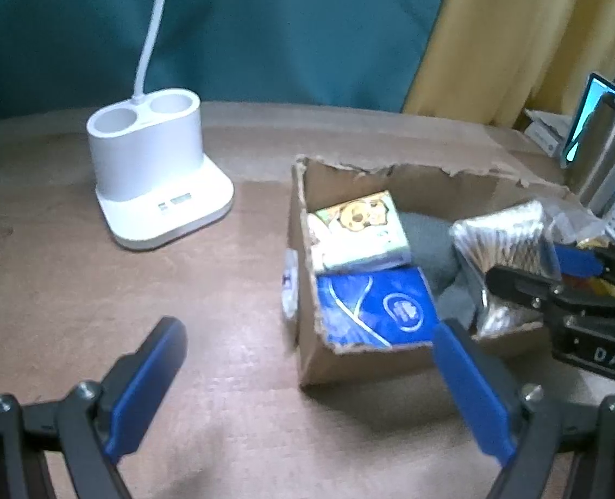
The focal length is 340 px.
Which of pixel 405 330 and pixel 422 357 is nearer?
pixel 422 357

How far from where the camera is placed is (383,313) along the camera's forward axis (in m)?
0.174

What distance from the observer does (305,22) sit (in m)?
0.304

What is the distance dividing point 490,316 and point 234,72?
0.357 metres

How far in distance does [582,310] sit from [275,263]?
0.609ft

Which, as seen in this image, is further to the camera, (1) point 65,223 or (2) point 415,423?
(1) point 65,223

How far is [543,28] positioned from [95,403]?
0.601 m

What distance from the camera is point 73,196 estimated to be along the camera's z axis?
233mm

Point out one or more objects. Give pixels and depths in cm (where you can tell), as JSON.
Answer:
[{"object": "steel tumbler", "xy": [607, 159]}, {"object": "blue pack", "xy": [374, 310], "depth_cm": 17.5}, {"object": "yellow-green pack", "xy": [357, 235], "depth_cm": 19.7}, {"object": "box", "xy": [352, 360], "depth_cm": 12.9}]

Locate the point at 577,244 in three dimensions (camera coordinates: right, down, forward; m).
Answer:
(0.201, -0.001, 0.188)

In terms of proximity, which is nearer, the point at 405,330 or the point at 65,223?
the point at 405,330

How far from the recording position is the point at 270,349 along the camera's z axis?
18.4 centimetres

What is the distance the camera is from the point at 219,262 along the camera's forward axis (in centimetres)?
21.8

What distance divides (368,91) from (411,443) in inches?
15.61

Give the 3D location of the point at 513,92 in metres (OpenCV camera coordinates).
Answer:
(0.331, -0.247, 0.415)

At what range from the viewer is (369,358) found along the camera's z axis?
0.127 metres

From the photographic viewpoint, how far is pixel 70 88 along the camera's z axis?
0.984ft

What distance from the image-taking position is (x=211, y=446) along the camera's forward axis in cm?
14.2
